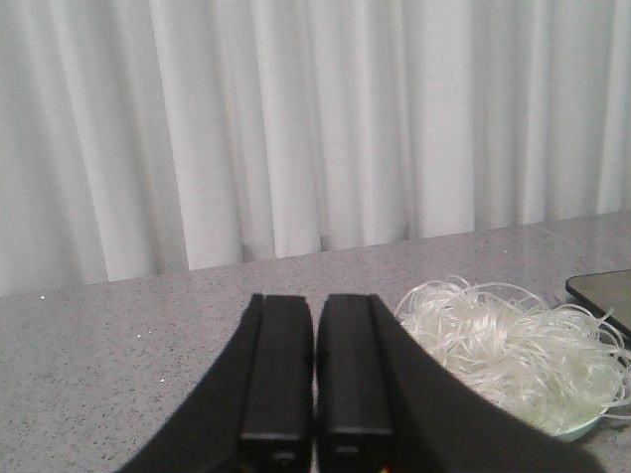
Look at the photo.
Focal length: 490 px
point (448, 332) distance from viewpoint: 36.3 centimeters
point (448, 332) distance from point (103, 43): 56.4 centimeters
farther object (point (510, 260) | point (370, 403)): Point (510, 260)
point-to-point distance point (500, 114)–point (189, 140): 47.4 centimeters
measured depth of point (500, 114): 75.7 centimeters
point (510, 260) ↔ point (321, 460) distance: 62.6 centimeters
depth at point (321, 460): 8.0 centimeters
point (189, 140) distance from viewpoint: 67.0 centimeters
